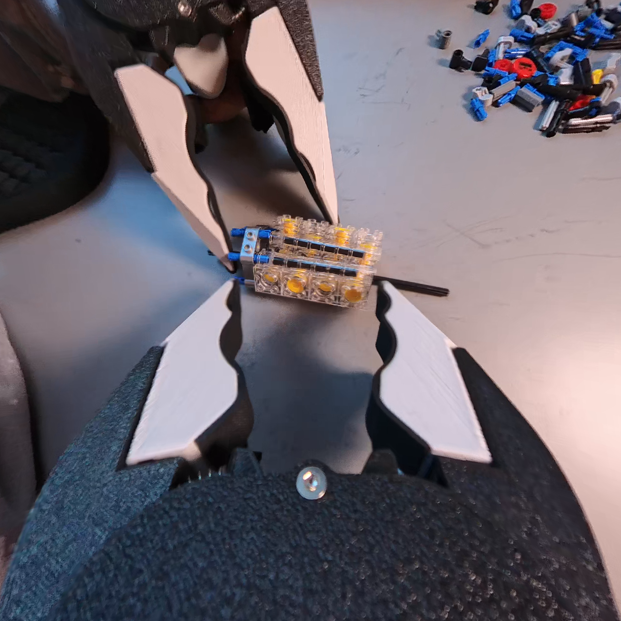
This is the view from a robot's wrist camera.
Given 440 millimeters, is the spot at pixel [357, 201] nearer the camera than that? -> Yes
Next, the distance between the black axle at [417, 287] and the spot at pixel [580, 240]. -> 98 millimeters or so.
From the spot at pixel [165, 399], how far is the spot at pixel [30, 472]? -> They're about 164 millimeters apart.
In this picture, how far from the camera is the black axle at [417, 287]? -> The depth is 159 millimeters.
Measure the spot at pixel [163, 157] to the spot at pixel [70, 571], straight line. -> It's about 152 millimeters.
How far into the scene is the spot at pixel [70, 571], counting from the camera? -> Depth: 44 millimeters.
